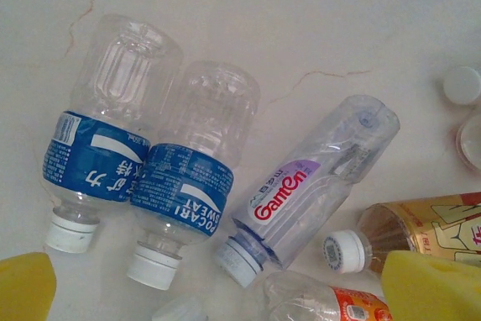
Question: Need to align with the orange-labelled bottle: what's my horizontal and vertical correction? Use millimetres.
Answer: 78 to the right / 114 down

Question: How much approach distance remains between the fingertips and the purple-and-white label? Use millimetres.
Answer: 123

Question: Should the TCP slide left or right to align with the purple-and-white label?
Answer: right

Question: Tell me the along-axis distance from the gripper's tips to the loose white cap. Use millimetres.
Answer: 244

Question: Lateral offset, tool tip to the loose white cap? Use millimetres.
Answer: 238 to the right

